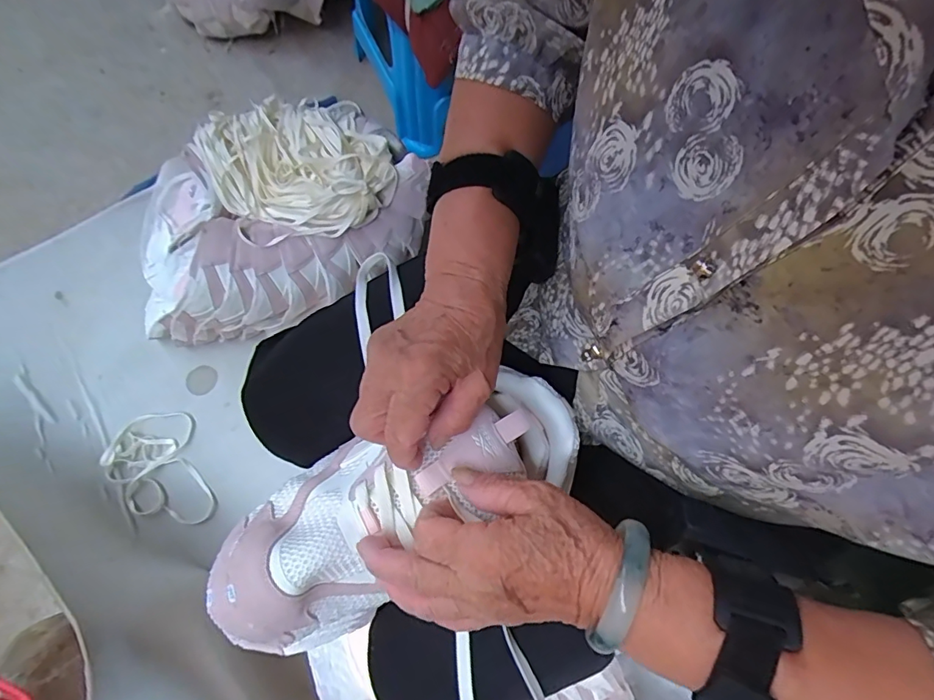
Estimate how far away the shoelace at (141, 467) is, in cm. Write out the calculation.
Edge pixels: (102, 455), (213, 516)
True size ≈ 19.2 cm
Apparent size = √((213 - 102)² + (516 - 455)²) = 127 px
Focal length ≈ 490 px
Distance = focal length × true size / apparent size = 490 × 19.2 / 127 = 74.1 cm
